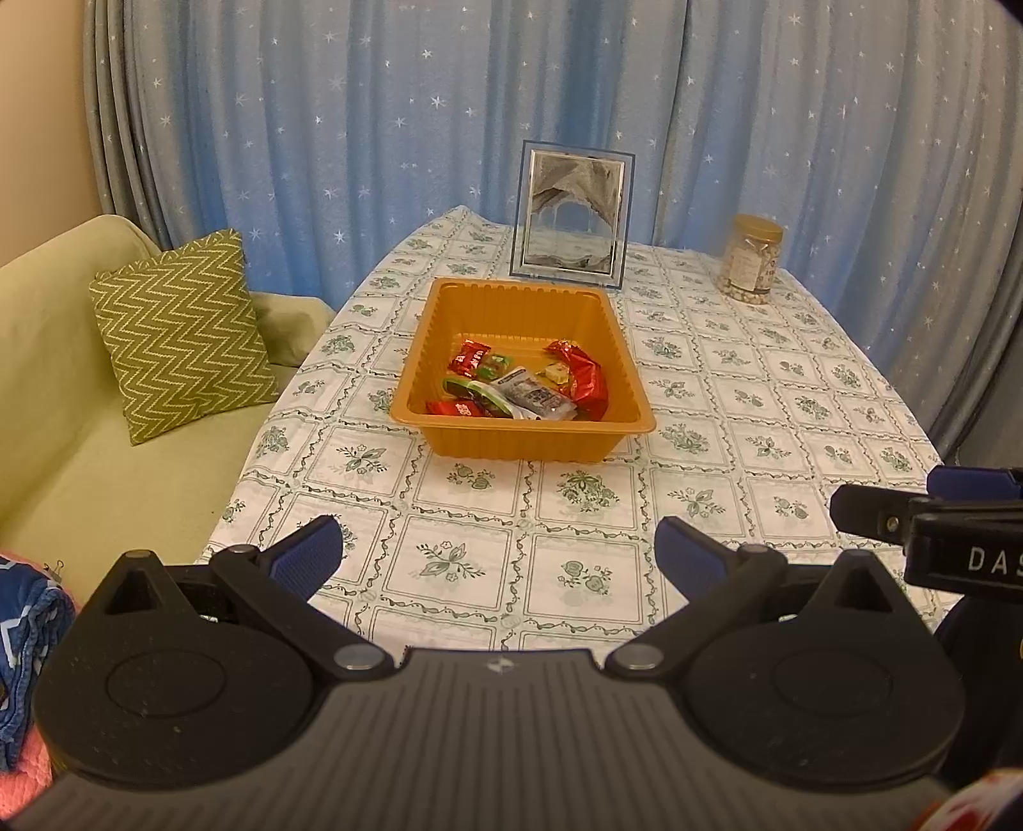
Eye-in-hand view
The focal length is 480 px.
Taking depth into account, the green zigzag cushion at (183, 333) and the orange tray at (630, 410) are ninety centimetres apart.
The width across the orange tray at (630, 410) works out to twenty-two centimetres.
The orange tray at (630, 410) appears at a camera distance of forty centimetres.
